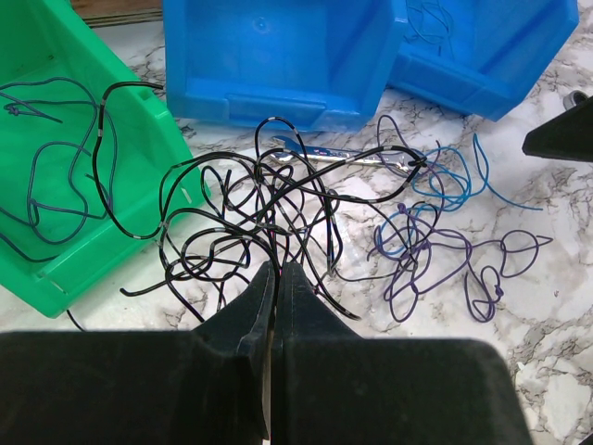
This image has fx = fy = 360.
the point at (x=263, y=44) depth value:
32.6 cm
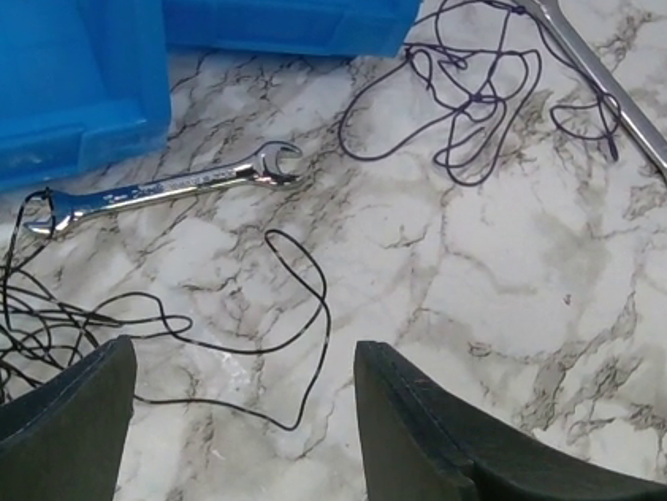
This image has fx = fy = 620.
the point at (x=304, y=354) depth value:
30.4 cm
